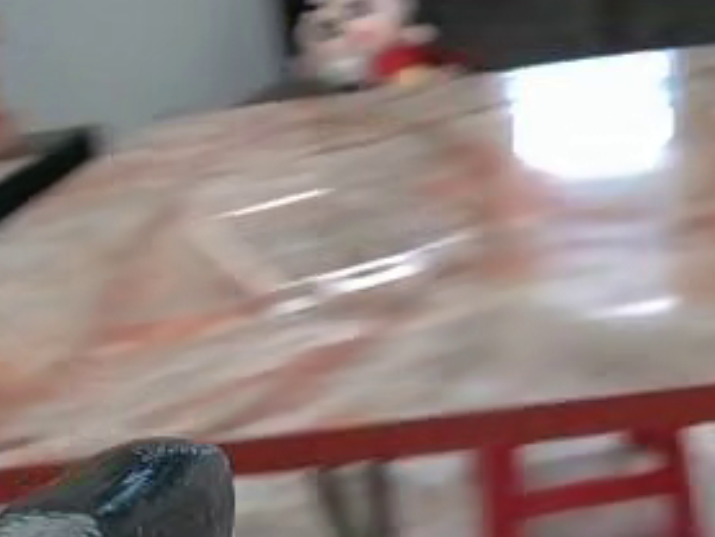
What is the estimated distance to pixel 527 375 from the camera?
1.385 ft

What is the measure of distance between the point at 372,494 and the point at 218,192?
1.119 ft

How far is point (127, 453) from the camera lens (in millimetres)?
90

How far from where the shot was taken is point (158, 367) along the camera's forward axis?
50.3 centimetres

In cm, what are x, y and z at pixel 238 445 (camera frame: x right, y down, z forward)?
(-4.6, 6.9, 41.1)

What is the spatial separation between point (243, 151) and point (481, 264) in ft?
1.517

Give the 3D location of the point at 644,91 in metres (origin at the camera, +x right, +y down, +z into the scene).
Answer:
(0.263, -0.162, 0.955)

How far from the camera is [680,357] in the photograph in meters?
0.412

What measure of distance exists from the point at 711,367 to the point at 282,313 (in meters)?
0.231

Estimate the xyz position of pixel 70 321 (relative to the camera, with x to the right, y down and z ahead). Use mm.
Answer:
(-156, 30, 597)

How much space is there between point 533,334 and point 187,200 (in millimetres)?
438

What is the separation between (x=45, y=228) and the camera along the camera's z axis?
83.0cm

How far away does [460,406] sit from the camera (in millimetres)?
405

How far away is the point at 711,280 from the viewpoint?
1.591 ft

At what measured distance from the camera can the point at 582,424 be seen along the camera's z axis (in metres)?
0.385

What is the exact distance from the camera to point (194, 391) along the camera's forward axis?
1.533 ft

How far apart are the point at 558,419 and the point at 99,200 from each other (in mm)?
591
